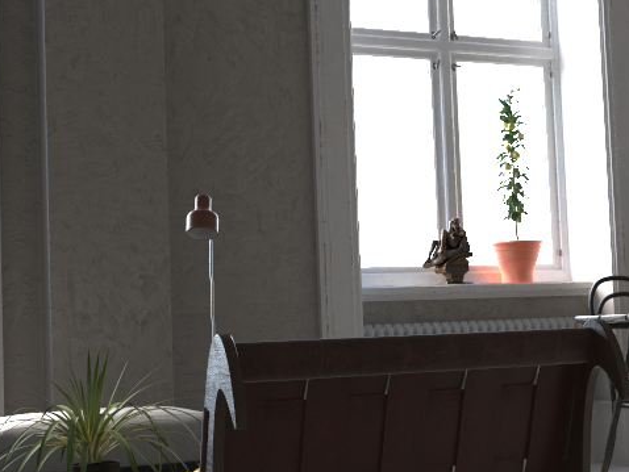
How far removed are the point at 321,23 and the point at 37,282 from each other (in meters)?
1.67

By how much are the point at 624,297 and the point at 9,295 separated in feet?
9.49

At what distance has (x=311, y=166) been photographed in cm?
512

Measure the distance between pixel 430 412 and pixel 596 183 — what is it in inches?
179

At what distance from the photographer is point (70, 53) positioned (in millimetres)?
4574

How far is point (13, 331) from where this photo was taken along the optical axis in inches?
181

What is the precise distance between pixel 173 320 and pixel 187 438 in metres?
1.19

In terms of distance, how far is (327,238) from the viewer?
16.7 ft

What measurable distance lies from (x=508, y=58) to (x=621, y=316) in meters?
1.80

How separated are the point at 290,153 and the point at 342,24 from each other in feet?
2.08

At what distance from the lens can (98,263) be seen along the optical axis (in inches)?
179

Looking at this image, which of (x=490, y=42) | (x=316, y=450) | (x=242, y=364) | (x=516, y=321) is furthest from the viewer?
(x=490, y=42)

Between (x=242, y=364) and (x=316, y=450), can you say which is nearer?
(x=242, y=364)

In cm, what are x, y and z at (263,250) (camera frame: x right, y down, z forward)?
(-22, 6, 500)

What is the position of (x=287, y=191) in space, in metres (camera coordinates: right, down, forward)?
(-0.12, -0.19, 5.06)

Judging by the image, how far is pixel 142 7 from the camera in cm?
470

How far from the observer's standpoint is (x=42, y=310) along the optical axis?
4628mm

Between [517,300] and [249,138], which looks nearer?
[249,138]

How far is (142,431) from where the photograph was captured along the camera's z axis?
3.65m

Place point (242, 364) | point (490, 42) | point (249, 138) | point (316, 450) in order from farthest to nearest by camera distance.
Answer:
point (490, 42)
point (249, 138)
point (316, 450)
point (242, 364)

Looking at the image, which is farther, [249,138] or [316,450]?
[249,138]

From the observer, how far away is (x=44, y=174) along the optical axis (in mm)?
4571

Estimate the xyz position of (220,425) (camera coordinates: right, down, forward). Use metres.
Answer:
(-0.10, 0.21, 1.28)
